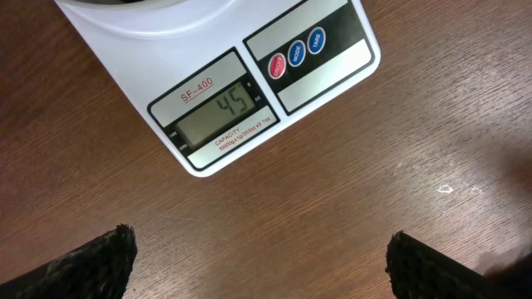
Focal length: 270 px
(1) Give me the longest visible dimension of the display. (in metres)
Solution: 0.051
(2) Not the length, the width: how wide is the display? (in metres)
Solution: 0.018
